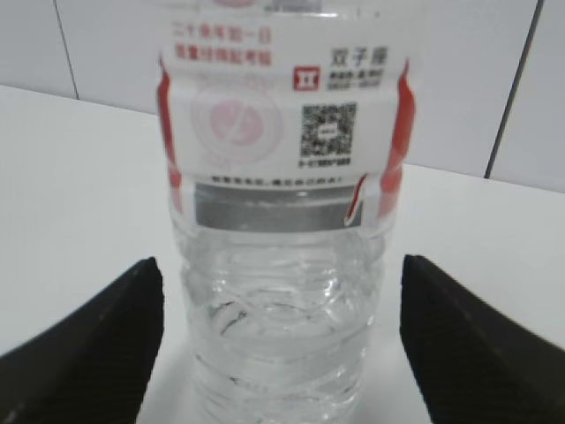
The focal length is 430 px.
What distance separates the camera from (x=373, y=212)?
0.292 metres

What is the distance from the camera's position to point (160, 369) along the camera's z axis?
190 millimetres

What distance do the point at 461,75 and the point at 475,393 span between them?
0.883 feet

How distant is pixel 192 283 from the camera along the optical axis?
0.768 ft

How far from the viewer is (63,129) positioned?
1.317 feet

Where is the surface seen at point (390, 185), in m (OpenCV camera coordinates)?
(0.079, -0.007, 0.321)

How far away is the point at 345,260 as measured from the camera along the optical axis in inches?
9.53

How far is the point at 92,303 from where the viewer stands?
93mm

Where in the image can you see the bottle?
(282, 222)

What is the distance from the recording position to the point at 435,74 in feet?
1.016

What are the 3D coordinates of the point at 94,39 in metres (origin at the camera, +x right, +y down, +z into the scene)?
(-0.180, -0.149, 0.415)

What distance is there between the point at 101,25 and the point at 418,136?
30.1 centimetres

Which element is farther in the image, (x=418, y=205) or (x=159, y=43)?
(x=159, y=43)

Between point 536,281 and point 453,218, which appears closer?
point 536,281

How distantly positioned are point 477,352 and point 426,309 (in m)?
0.023

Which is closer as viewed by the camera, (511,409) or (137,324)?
(511,409)

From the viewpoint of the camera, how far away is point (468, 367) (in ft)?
0.269

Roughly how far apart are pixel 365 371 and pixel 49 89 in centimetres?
45.1
